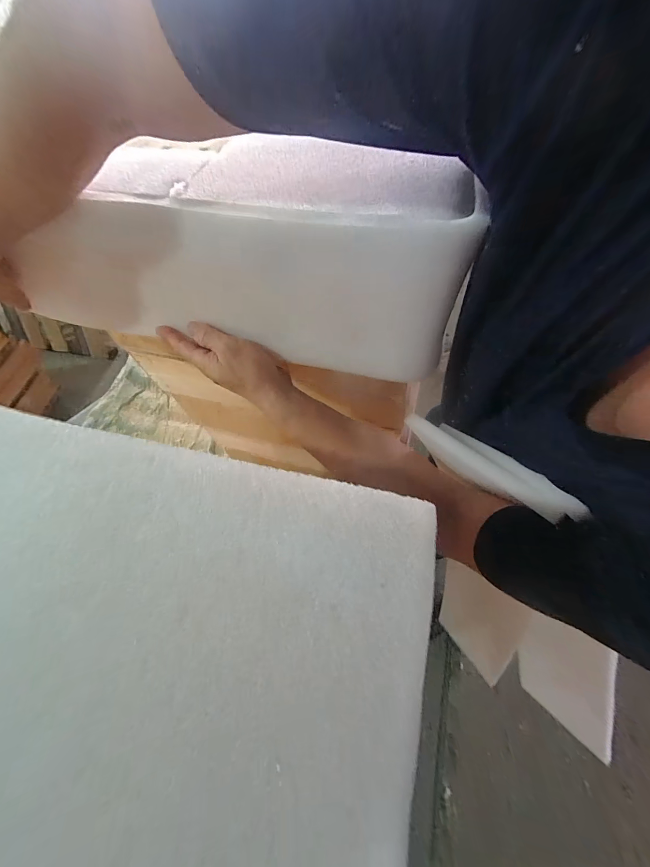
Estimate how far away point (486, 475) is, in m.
0.26
